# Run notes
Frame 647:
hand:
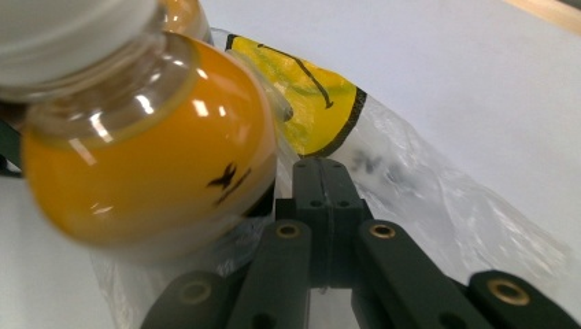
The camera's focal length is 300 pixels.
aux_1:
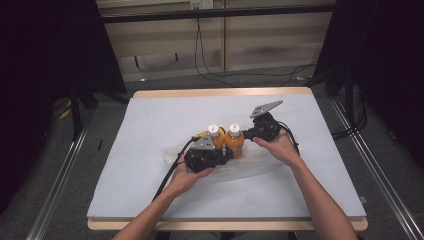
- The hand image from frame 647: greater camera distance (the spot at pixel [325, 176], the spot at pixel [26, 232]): the spot at pixel [26, 232]
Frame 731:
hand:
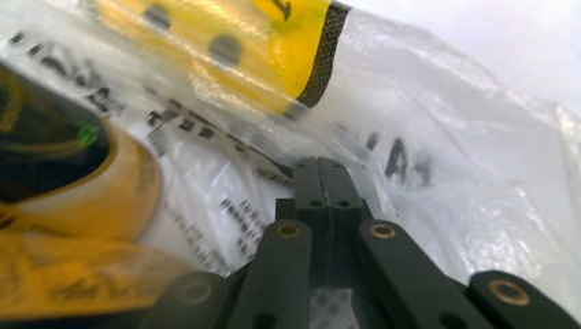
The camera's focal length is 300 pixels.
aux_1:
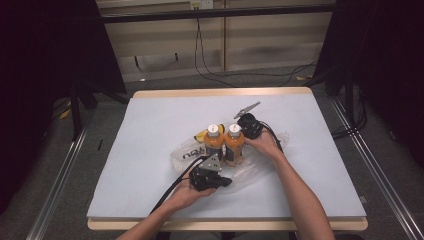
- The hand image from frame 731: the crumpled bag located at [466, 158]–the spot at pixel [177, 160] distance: 103 mm
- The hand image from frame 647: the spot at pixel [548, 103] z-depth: 210 mm
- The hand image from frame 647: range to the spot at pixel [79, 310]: 179 mm
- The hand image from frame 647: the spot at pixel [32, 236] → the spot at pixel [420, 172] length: 273 mm
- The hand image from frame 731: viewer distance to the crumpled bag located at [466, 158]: 98 mm
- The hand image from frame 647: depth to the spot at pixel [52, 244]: 206 mm
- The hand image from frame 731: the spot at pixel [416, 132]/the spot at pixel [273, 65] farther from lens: the spot at pixel [273, 65]
